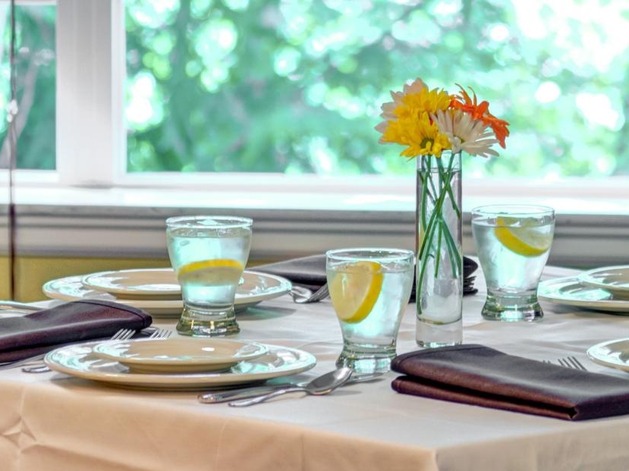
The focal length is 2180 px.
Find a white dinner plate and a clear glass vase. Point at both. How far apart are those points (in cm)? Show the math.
White dinner plate: pixel (125, 377), depth: about 204.7 cm
Clear glass vase: pixel (439, 250), depth: about 228.9 cm
Offset across the image: about 32.0 cm
Depth offset = 228.9 - 204.7 = 24.2 cm
Straight-line distance = sqrt(offset across the image^2 + depth offset^2) = sqrt(32.0^2 + 24.2^2) = 40.1 cm
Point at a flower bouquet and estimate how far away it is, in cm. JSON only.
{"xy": [441, 191], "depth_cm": 230.4}
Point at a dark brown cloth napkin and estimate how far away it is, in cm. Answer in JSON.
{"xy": [524, 384], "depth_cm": 199.0}
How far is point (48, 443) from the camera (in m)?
2.069
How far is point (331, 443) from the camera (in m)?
1.881
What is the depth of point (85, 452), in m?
2.044
